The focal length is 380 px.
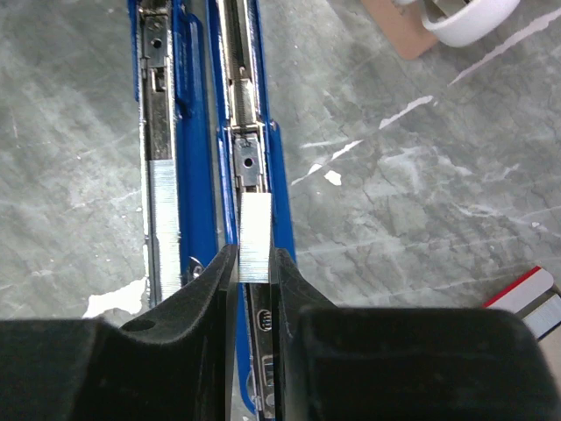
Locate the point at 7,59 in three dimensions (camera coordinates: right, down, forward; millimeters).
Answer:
(-142, -79, 192)

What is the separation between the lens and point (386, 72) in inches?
7.54

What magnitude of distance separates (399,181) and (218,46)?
109 mm

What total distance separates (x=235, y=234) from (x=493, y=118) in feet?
0.464

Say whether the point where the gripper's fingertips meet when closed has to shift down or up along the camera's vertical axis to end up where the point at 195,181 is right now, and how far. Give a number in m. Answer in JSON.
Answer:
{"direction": "up", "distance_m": 0.032}

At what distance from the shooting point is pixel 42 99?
0.193 metres

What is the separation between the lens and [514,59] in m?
0.191

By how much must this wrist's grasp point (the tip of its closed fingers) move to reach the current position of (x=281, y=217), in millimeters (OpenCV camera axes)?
(10, -15, 40)

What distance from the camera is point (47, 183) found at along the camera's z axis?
0.196 metres

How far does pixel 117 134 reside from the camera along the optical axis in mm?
194

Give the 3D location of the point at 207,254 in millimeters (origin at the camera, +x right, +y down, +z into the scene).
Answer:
(-36, 22, 186)

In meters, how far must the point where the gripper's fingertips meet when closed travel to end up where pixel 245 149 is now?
0.049

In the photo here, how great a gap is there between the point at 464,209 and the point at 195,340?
6.81 inches

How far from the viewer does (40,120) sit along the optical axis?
0.194 metres

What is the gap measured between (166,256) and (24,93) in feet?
0.395

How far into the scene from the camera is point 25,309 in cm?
19.9

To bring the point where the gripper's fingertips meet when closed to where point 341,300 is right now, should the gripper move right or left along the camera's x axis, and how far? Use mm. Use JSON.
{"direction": "right", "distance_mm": 41}

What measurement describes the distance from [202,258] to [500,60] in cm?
17.7

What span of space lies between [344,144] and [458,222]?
2.78 inches

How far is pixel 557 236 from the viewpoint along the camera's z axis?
0.196m

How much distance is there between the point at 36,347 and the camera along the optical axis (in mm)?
32

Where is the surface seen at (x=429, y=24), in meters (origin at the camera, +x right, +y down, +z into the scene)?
(0.051, -0.063, 0.130)
